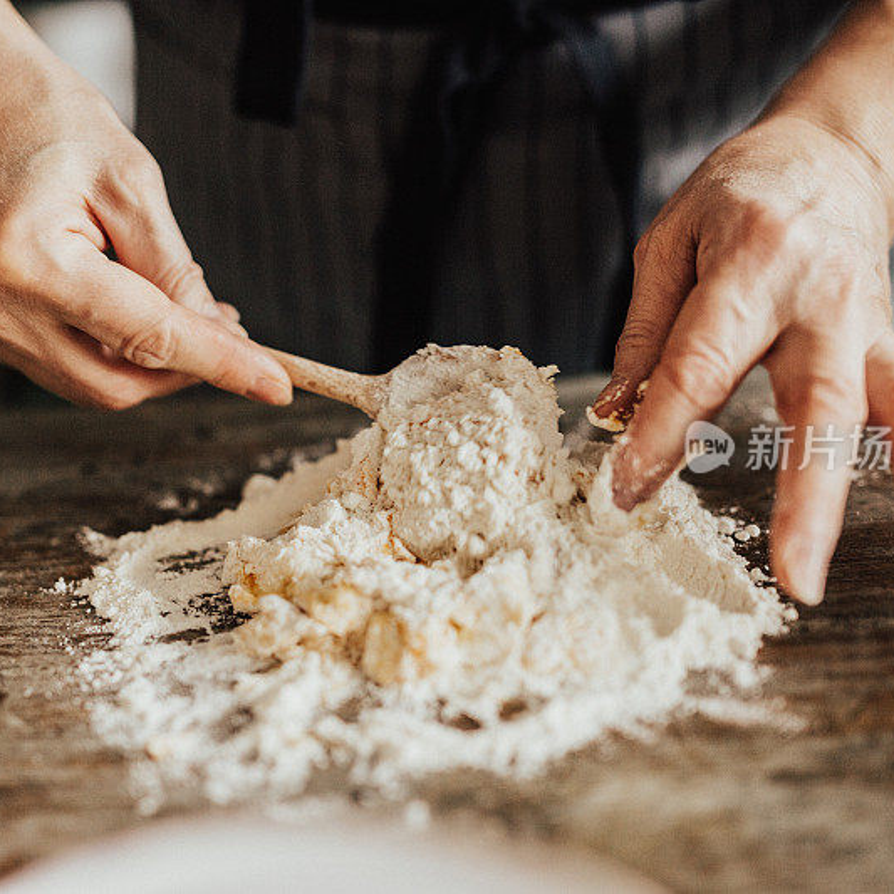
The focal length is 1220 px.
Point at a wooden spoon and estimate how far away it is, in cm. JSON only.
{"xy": [294, 366], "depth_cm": 43.4}
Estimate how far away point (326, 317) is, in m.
0.593
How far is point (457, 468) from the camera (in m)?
0.372
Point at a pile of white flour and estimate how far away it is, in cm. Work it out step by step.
Position in the image: (420, 602)
Edge pixels: (83, 663), (732, 547)
Size in pixels = sqrt((732 - 83)^2 + (663 - 547)^2) = 659 px
True size ≈ 19.1 cm
Distance from the camera = focal length * true size / size in pixels = 1220 * 19.1 / 659 = 35.4 cm
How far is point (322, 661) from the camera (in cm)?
34.4
